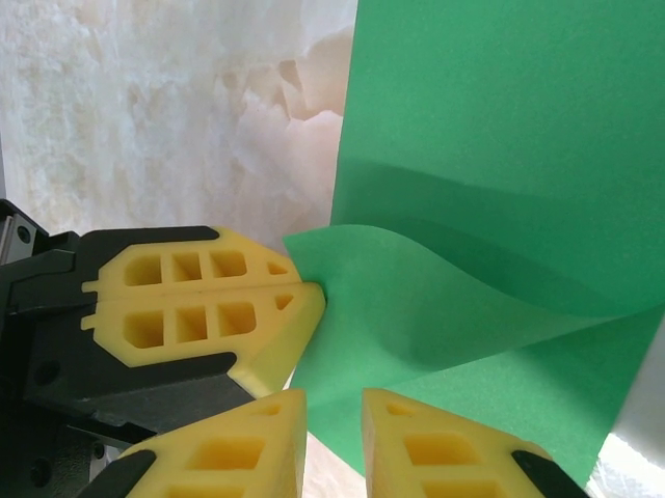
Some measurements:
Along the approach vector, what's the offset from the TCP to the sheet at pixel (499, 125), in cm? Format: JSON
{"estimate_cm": 3.4}
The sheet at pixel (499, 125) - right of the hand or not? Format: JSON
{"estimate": true}
